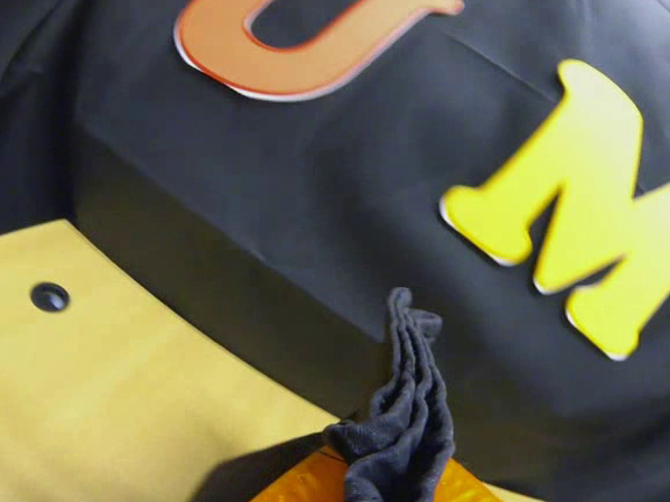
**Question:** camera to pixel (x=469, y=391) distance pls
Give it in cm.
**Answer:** 41.7 centimetres

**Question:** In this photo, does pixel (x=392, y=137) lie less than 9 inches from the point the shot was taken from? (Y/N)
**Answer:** N

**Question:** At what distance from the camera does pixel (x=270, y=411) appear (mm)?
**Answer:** 434 millimetres

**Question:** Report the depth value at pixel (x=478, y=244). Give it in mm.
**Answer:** 382 millimetres

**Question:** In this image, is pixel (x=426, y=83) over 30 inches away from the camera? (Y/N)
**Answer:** N

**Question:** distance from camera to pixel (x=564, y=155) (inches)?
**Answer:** 13.4 inches

